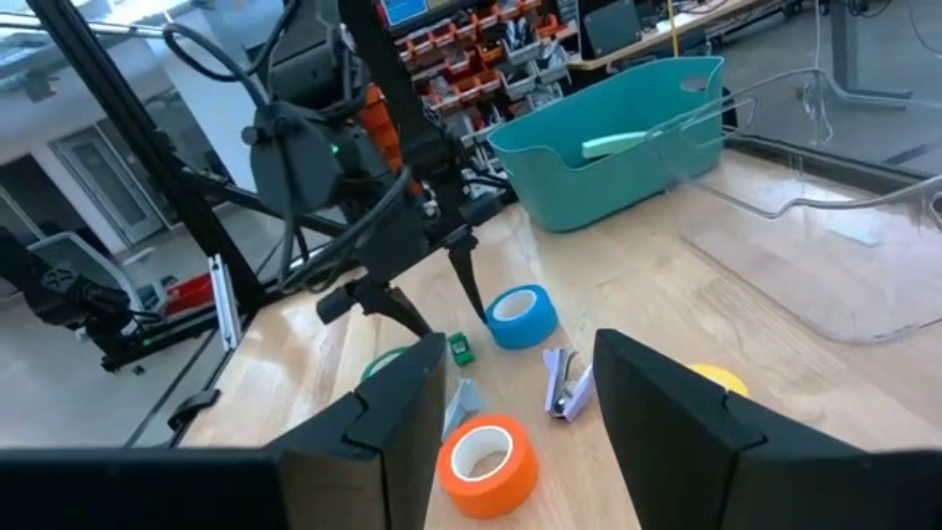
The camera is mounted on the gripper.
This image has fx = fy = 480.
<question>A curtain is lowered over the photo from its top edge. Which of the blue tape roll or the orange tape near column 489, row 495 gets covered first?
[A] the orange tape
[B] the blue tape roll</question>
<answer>[B]</answer>
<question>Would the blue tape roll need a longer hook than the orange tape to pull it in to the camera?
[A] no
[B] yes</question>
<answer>[B]</answer>
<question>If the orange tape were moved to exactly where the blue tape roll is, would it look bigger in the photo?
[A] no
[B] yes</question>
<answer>[A]</answer>
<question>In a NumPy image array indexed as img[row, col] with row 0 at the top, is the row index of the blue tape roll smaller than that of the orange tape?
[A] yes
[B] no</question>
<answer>[A]</answer>
